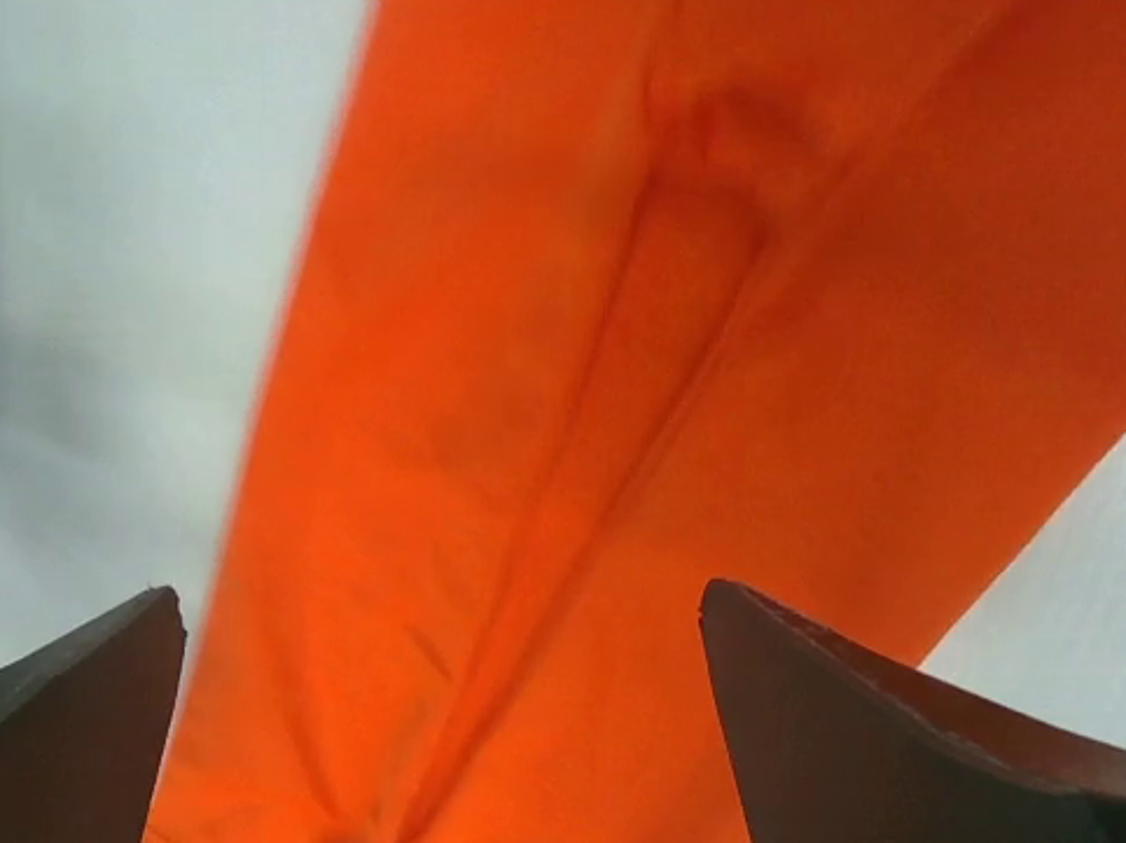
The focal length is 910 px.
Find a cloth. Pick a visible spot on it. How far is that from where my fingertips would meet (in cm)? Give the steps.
Where the fingertips would meet: pixel (434, 608), depth ≈ 14.9 cm
Cloth: pixel (755, 255), depth ≈ 26.6 cm
Ahead = object depth − fingertip depth = 26.6 − 14.9 = 11.7 cm
Right of the fingertips ≈ 9.4 cm
Down from the fingertips ≈ -9.0 cm
Distance = √(ahead² + right² + down²) = √(11.7² + 9.4² + (-9.0)²) = 17.5 cm
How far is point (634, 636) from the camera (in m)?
0.312
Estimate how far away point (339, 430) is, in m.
0.343
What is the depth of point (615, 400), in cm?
29.6
